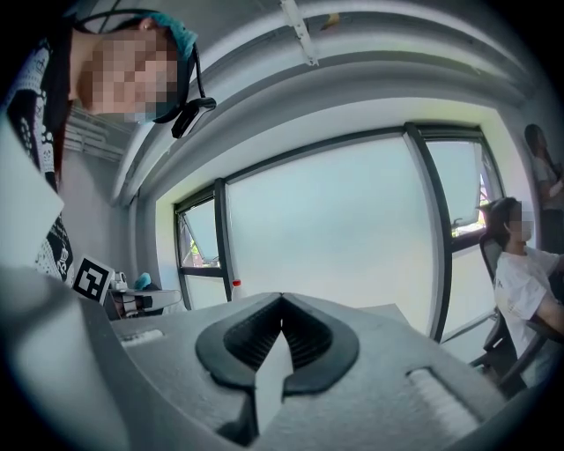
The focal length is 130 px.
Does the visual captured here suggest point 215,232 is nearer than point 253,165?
No

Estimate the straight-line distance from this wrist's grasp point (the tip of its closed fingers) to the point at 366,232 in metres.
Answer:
0.876

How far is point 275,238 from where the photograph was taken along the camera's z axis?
1025mm

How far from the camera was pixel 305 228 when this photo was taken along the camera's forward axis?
0.942 metres

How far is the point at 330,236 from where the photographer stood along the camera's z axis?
87.7 cm

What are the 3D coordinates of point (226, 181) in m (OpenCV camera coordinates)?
(-0.547, -0.432, 1.175)

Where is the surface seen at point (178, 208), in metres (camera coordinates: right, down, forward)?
(-1.404, -0.240, 1.489)

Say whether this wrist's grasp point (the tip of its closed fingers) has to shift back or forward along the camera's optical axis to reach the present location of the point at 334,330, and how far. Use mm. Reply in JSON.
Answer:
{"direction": "back", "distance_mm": 48}

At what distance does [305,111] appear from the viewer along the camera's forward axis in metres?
0.611

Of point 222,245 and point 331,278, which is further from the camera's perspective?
point 222,245

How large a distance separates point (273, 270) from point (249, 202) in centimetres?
61.0

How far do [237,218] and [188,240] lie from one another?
96.3 cm

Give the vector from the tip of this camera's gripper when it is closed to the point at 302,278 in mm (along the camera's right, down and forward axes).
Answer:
(141, 332, 829)

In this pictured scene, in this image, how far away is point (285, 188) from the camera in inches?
39.75

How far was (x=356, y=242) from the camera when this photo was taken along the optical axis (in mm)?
815

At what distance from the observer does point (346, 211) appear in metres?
0.844

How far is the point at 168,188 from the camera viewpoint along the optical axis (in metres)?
1.107

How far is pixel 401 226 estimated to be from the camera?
2.324 ft

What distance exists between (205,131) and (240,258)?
3.566 ft

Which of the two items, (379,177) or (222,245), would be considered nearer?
(379,177)

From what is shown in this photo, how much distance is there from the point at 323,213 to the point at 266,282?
2.311ft

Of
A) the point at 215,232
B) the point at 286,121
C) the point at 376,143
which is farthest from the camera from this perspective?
the point at 215,232

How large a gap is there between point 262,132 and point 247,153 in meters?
0.228

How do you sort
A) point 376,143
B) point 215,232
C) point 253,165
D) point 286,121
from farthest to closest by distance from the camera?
1. point 215,232
2. point 253,165
3. point 376,143
4. point 286,121

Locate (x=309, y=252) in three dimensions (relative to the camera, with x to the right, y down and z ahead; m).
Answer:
(0.179, 0.184, 0.925)

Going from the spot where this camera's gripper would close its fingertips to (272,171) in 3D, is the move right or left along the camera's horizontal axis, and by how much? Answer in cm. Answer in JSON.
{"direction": "left", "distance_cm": 9.0}

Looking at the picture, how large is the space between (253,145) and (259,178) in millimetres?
309
